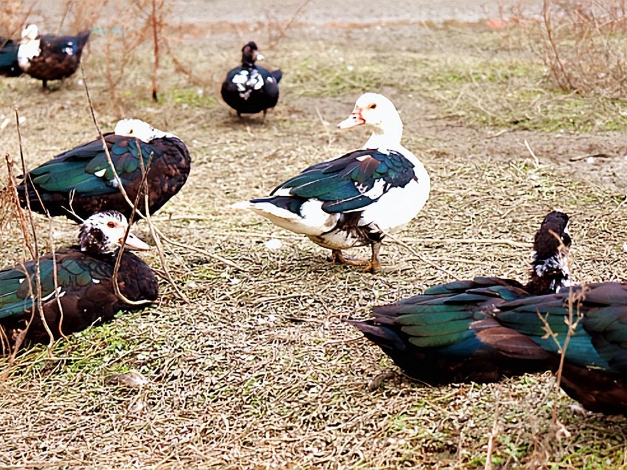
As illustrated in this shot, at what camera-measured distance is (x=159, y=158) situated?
212 inches

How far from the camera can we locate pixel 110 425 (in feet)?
11.9

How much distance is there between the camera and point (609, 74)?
8087mm

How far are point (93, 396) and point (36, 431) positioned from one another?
302mm

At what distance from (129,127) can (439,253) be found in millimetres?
2037

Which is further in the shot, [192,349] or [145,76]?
[145,76]

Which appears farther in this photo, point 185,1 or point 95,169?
point 185,1

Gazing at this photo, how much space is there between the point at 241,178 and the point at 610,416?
4.03 m

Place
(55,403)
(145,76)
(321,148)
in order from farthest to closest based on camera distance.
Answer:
(145,76), (321,148), (55,403)

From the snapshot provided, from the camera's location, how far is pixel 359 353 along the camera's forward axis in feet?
13.0

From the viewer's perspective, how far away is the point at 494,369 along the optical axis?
342cm

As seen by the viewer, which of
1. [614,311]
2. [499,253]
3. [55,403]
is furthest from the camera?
[499,253]

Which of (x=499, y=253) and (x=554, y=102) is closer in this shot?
(x=499, y=253)

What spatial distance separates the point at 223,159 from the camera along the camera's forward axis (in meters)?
7.22

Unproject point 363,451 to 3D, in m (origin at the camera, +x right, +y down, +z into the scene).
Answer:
(0.18, 0.77, 3.26)

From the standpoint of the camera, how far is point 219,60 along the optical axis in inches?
400

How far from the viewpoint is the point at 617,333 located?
2.85m

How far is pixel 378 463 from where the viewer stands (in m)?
3.18

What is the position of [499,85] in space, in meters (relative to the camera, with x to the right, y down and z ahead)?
(1.76, -1.41, 8.68)

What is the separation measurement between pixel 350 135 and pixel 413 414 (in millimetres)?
4606

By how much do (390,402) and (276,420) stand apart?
447 millimetres

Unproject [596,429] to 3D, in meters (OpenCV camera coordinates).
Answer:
(0.98, 0.68, 3.19)

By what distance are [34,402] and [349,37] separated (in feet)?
26.6
